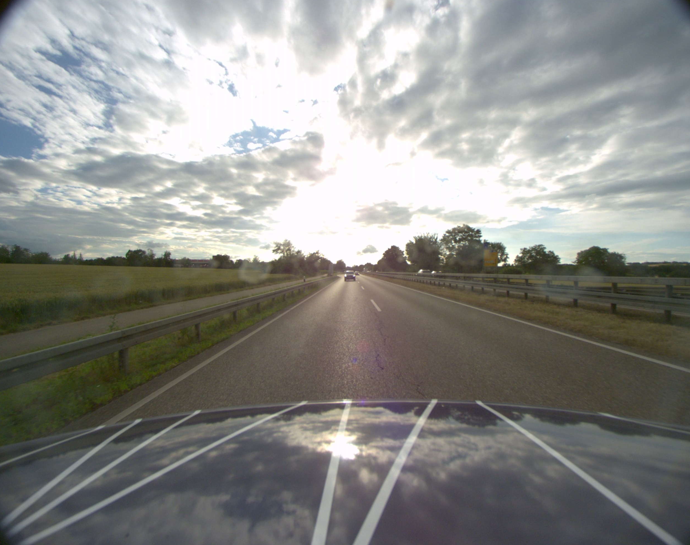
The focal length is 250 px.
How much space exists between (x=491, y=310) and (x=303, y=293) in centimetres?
1359

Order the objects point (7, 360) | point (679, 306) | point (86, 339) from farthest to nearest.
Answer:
point (86, 339) → point (7, 360) → point (679, 306)

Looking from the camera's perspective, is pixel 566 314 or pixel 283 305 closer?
pixel 566 314

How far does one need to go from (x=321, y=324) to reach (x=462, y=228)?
46.0 m

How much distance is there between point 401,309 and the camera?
34.1 feet

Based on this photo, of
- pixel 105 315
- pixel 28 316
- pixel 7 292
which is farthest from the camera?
pixel 7 292

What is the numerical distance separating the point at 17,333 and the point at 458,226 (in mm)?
52857

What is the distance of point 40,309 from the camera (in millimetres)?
10606

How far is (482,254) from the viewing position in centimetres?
4080

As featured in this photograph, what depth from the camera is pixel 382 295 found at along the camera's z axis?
637 inches

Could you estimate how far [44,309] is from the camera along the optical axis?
1069cm

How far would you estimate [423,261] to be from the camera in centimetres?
6462

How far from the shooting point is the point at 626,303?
23.3ft

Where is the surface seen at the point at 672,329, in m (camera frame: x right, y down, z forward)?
(8.44, 1.46, 6.31)

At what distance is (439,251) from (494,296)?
51785 millimetres

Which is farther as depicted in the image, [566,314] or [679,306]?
[566,314]

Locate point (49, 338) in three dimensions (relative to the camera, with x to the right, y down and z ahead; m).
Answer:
(-10.00, 2.25, 8.76)

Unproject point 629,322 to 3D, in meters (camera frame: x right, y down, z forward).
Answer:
(8.18, 1.44, 7.06)

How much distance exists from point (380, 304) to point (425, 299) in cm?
300

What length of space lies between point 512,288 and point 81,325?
19182 mm

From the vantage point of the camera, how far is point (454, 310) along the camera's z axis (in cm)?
960

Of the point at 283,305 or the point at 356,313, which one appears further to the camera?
the point at 283,305

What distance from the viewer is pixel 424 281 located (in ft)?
95.5
